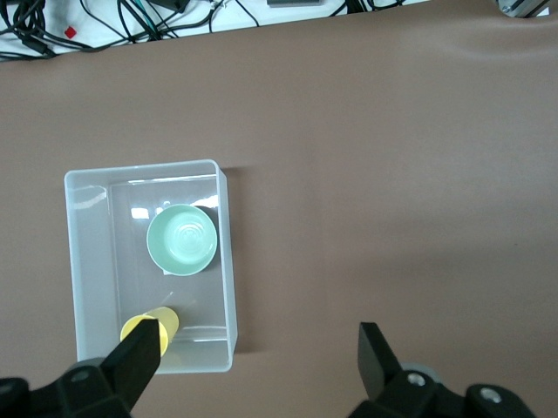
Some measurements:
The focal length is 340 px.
Relative to my fingers, the cup at (169, 320) is on my left.
Measured from the camera, the cup at (169, 320) is 56.0 centimetres away.
